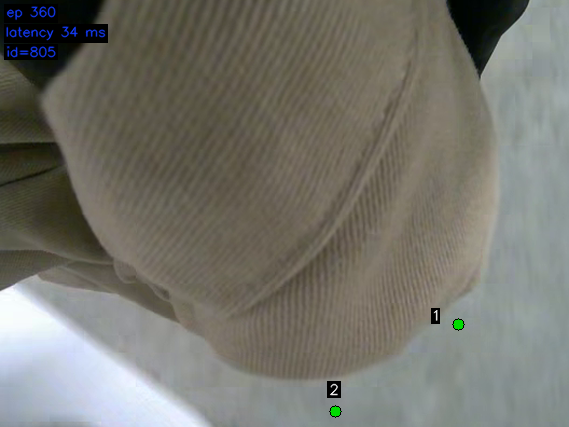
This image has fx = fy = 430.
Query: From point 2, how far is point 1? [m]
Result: 0.178
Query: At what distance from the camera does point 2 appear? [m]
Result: 0.508
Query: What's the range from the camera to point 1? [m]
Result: 0.515
